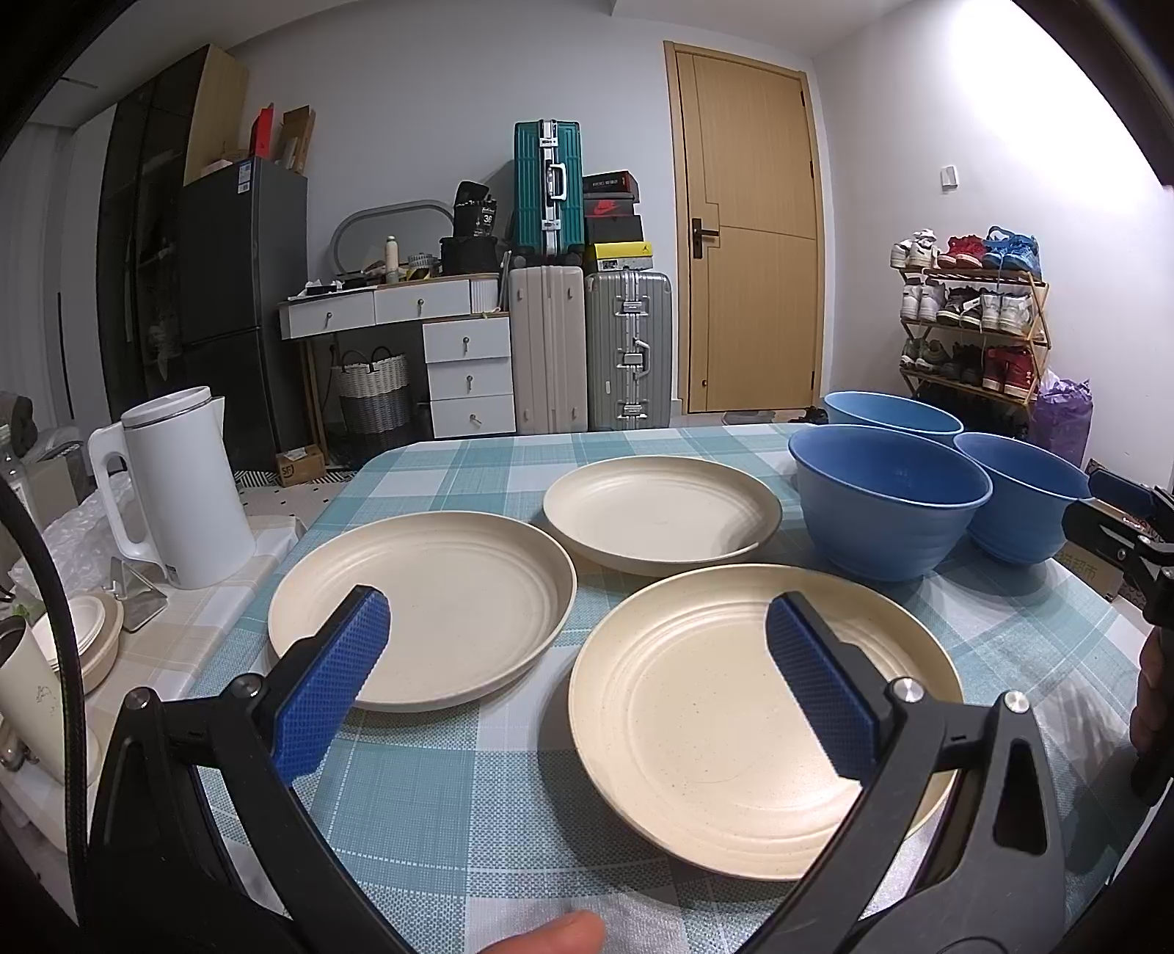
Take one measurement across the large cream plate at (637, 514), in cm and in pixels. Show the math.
Real span ≈ 22.4 cm
Edge pixels: (547, 516), (781, 516)
Span in pixels = 781 - 547 = 234 px
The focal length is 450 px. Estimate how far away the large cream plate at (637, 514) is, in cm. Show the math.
Distance from the camera = focal length × real span / span in pixels = 450 × 22.4 / 234 = 43.1 cm
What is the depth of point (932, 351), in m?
1.65
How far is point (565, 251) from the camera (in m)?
2.00
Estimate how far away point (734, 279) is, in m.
2.60
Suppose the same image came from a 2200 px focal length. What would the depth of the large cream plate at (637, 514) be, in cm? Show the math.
Distance from the camera = focal length × real span / span in pixels = 2200 × 22.4 / 234 = 210.6 cm
